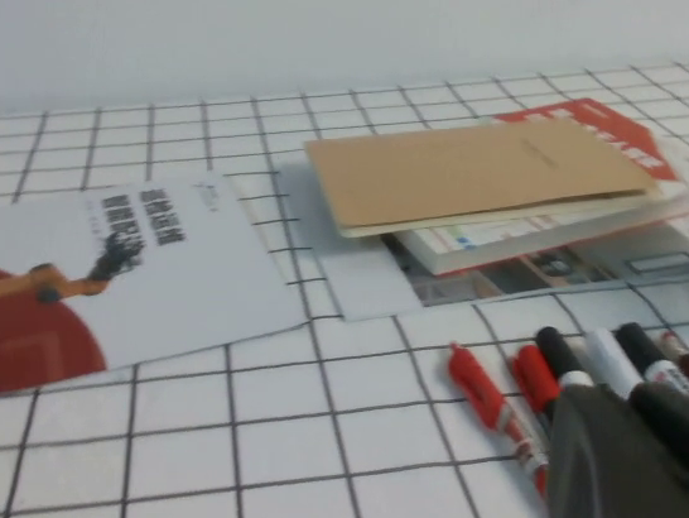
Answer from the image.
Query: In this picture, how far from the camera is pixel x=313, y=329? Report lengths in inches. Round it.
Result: Roughly 17 inches.
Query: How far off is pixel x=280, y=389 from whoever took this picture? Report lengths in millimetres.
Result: Roughly 385 millimetres from the viewpoint.
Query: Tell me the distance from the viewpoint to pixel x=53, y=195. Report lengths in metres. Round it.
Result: Maybe 0.57 metres.
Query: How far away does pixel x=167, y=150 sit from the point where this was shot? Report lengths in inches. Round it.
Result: Looks like 25 inches.
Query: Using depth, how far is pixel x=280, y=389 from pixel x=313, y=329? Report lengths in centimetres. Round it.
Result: Straight line: 5 centimetres.
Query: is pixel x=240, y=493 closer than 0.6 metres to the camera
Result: yes
